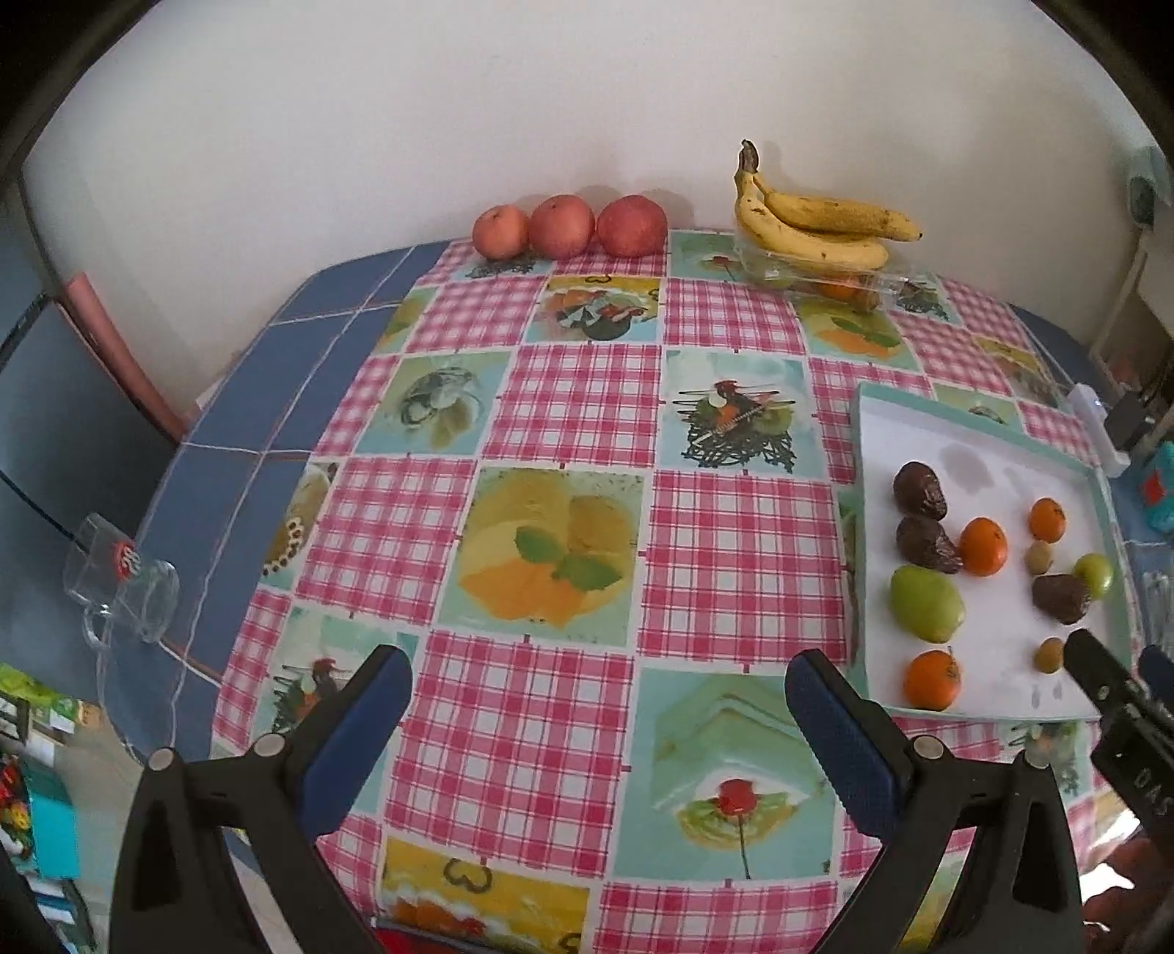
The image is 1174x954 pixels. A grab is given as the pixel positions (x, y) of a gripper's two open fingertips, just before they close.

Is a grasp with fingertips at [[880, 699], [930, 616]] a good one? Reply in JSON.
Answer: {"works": false, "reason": "finger_hits_object"}

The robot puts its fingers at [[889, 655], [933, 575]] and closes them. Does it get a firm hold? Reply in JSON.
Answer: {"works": true}

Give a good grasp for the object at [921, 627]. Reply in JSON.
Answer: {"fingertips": [[869, 569], [955, 644]]}

